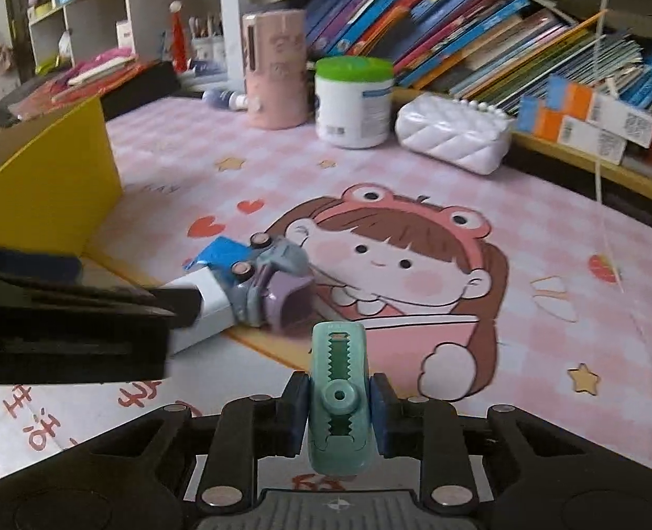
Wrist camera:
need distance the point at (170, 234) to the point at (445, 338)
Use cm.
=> Looks like 24.6 cm.
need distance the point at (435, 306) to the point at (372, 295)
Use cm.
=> Looks like 4.5 cm.
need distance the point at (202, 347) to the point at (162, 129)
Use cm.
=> Looks like 44.4 cm.
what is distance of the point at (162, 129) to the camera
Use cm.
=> 54.8 cm from the camera.
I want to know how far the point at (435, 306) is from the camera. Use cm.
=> Depth: 26.3 cm.
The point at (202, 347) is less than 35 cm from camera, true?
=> Yes
